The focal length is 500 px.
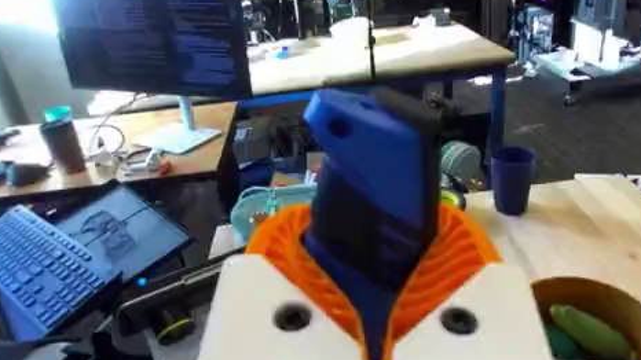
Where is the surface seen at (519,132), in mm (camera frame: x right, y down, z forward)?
(1339, -320, 3296)

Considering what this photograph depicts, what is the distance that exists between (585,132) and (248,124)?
85.32 inches

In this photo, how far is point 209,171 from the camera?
152.9 centimetres

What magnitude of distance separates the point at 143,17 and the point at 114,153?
45.3cm

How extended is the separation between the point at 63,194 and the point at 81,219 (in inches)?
21.58

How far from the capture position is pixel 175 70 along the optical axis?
1.589 meters

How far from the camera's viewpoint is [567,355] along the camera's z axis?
1.693 feet

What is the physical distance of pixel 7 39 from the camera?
3229 mm

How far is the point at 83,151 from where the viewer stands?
68.45 inches

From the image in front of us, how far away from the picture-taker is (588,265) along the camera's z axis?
0.714m

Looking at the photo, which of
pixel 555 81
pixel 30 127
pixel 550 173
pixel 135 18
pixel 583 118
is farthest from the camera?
pixel 555 81

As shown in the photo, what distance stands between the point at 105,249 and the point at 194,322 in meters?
0.747

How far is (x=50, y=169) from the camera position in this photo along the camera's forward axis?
1687 millimetres

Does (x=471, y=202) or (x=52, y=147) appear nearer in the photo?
(x=471, y=202)

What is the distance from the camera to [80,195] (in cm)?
154.4

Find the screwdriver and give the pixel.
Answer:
[373,184]

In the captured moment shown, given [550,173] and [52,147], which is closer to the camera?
[52,147]

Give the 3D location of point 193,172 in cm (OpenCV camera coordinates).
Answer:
(-37.4, -2.3, 152.5)
